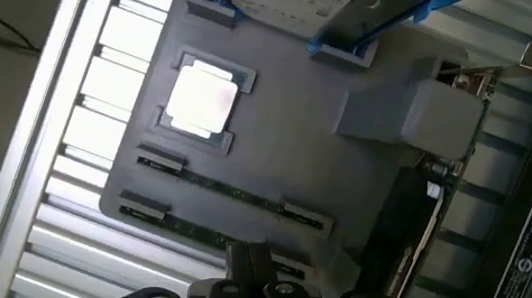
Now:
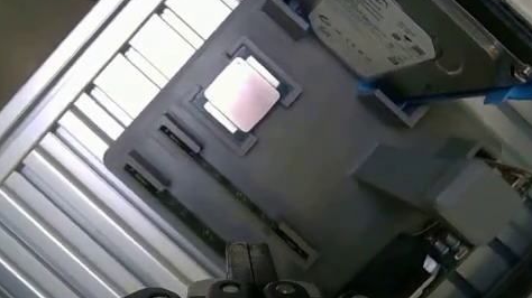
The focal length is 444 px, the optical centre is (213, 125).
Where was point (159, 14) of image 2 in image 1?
[98, 54]
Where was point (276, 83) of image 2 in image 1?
[229, 76]
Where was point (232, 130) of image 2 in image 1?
[207, 135]
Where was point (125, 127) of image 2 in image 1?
[108, 171]
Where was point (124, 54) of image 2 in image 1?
[81, 104]
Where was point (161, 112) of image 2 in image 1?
[134, 145]
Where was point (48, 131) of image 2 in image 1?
[41, 203]
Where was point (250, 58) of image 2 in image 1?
[196, 62]
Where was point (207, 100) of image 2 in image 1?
[171, 117]
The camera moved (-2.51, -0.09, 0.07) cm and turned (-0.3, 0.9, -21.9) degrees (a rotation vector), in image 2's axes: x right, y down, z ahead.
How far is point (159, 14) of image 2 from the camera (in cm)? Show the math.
Same point in image 1: (98, 54)
Lens distortion: small
With the camera's turn undone = (98, 54) rotated by (0.3, -0.9, 21.9) degrees = (126, 12)
Shift in x = 126 - 159 = -33 px
Pixels from centre = 126 - 213 = -87 px
Depth = (focal length * move right - pixels from centre * move ahead) / shift = (444 * (-2.51) - (-87) * 0.07) / (-33) = (-1114.44 - (-6.09)) / (-33) = -1108.35 / (-33) = 33.6 cm
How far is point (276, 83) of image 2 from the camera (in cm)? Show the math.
Same point in image 1: (229, 76)
Lens distortion: small
With the camera's turn undone = (229, 76) rotated by (0.3, -0.9, 21.9) degrees = (240, 82)
Shift in x = 240 - 276 = -36 px
Pixels from centre = 240 - 213 = 27 px
Depth = (focal length * move right - pixels from centre * move ahead) / shift = (444 * (-2.51) - 27 * 0.07) / (-36) = (-1114.44 - 1.89) / (-36) = -1116.33 / (-36) = 31.0 cm
